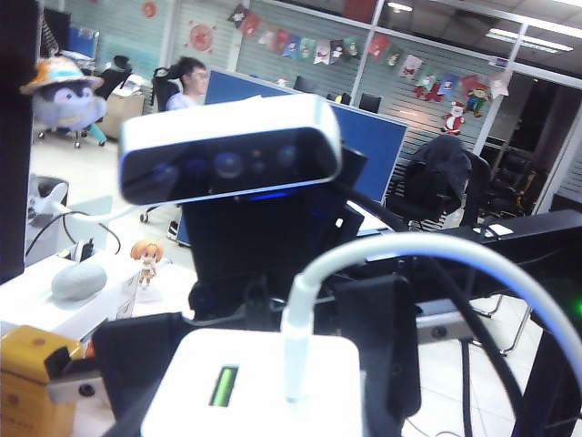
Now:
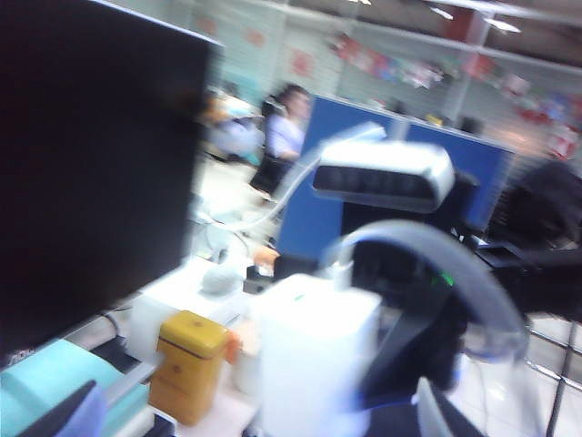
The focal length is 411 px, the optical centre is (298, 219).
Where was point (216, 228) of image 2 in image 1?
[76, 219]
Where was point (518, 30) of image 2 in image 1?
[410, 9]
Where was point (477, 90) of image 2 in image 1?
[376, 69]
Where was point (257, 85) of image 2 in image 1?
[151, 57]
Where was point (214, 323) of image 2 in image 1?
[62, 338]
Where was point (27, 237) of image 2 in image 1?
out of view
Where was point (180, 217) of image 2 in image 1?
[1, 210]
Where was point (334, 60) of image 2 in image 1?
[232, 33]
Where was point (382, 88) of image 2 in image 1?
[283, 65]
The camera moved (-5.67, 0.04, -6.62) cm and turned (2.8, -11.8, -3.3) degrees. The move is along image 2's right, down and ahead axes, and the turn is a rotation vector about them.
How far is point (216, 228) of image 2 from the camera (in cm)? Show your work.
In image 1: (76, 219)
Lens distortion: small
With the camera's turn undone = (76, 219) rotated by (-2.8, 11.8, 3.3) degrees = (175, 229)
Shift in x = 175 - 216 = -41 px
Pixels from centre = 175 - 298 = -123 px
Depth = (focal length × move right - pixels from centre × move ahead) / shift = (411 × (-5.67) - (-123) × (-6.62)) / (-41) = (-2330.37 - 814.26) / (-41) = -3144.63 / (-41) = 76.7 cm
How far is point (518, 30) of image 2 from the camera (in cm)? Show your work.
In image 1: (410, 9)
Lens distortion: small
With the camera's turn undone = (410, 9) rotated by (-2.8, 11.8, 3.3) degrees = (516, 27)
Shift in y = 27 - 30 = -3 px, too small to triangulate
Depth by eye ≈ 404.7 cm
